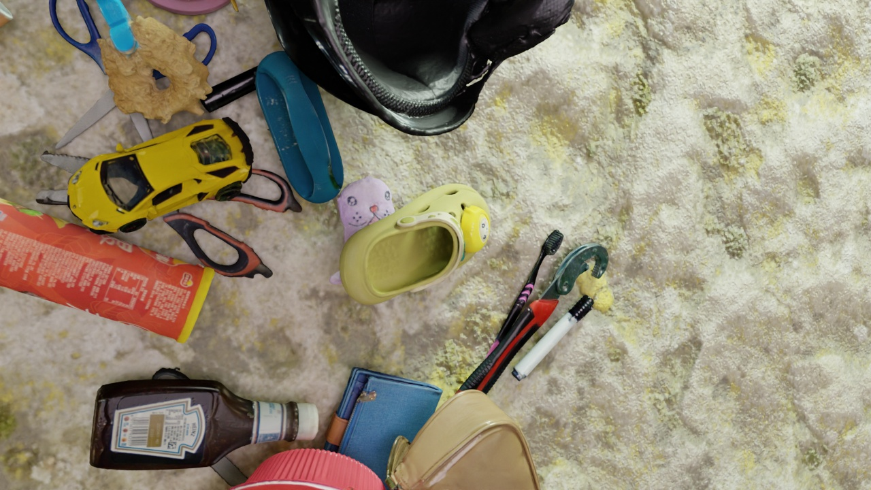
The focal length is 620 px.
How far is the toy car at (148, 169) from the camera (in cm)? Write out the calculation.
Edge pixels: (70, 208), (250, 143)
Physical size parallel to the image plane ≈ 16.5 cm
Size in the image = √((250 − 70)² + (208 − 143)²) = 191 px
Depth = focal length × physical size / size in the image = 620 × 16.5 / 191 = 53.6 cm
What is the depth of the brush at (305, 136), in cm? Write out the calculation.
Edge pixels: (273, 53), (327, 202)
Physical size parallel to the image plane ≈ 14.5 cm
Size in the image = √((327 − 273)² + (202 − 53)²) = 158 px
Depth = focal length × physical size / size in the image = 620 × 14.5 / 158 = 56.9 cm
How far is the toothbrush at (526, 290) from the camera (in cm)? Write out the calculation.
Edge pixels: (560, 231), (487, 354)
Physical size parallel to the image plane ≈ 16.2 cm
Size in the image = √((560 − 487)² + (354 − 231)²) = 143 px
Depth = focal length × physical size / size in the image = 620 × 16.2 / 143 = 70.2 cm
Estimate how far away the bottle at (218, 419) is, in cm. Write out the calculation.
Edge pixels: (93, 423), (318, 423)
Physical size parallel to the image plane ≈ 20.9 cm
Size in the image = 318 − 93 = 225 px
Depth = focal length × physical size / size in the image = 620 × 20.9 / 225 = 57.6 cm
